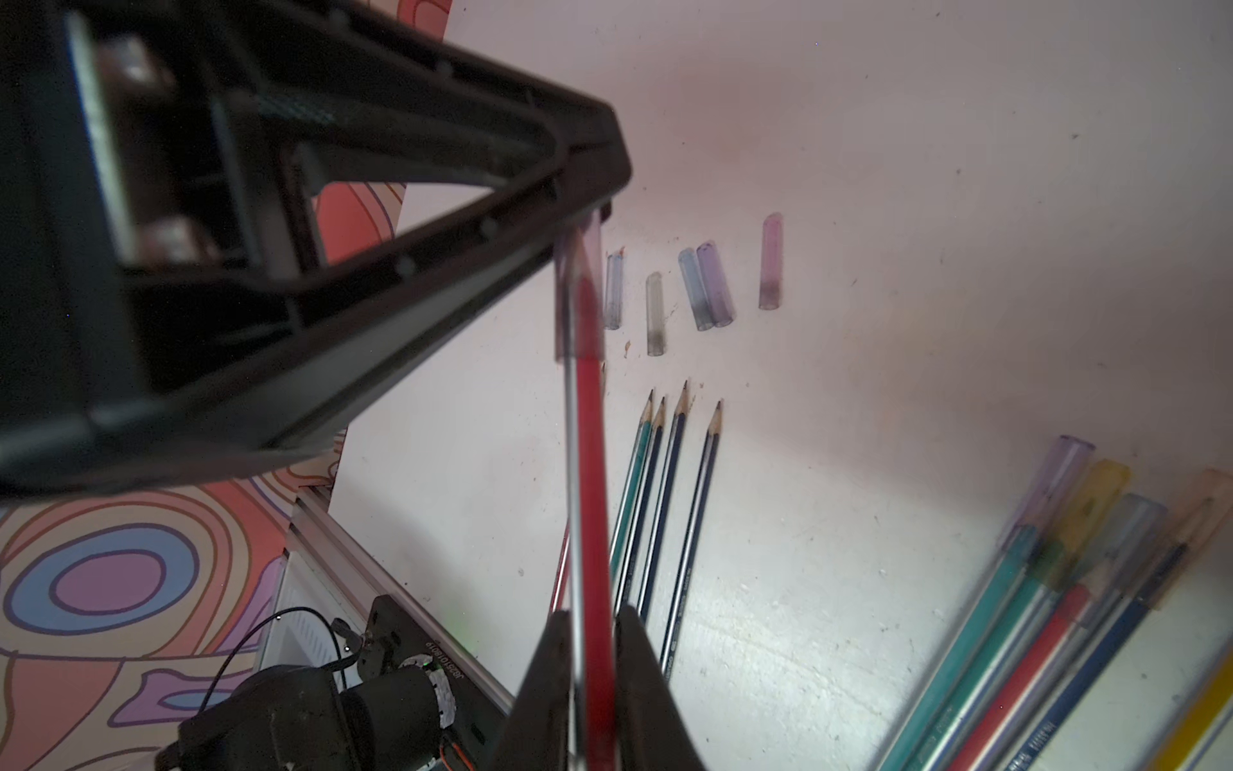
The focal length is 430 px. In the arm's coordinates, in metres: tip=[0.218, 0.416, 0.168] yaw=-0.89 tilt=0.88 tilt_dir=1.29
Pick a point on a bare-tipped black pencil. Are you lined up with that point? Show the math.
Bare-tipped black pencil: at (717, 421)
Where the gripper would land if lowered vertically: (599, 631)
Offset right in the image: about -0.025 m (measured parallel to the ground, though from here the point appears right of the landing spot)
Offset up in the image: about 0.064 m
Image right, in the arm's axes = (cos(yaw), sin(yaw)) = (cos(-0.89), sin(-0.89)) = (0.629, -0.777)
Image up, in the arm's axes = (-sin(yaw), cos(yaw)) = (0.777, 0.629)
Move = offset right * image right + offset up * image up = -0.025 * (0.629, -0.777) + 0.064 * (0.777, 0.629) = (0.034, 0.060) m
Target = tip + move = (0.218, 0.416) + (0.034, 0.060) = (0.252, 0.476) m
Length of the move = sqrt(0.034^2 + 0.060^2) = 0.069 m
Lined up (within 0.02 m)? 0.069 >= 0.02, so no
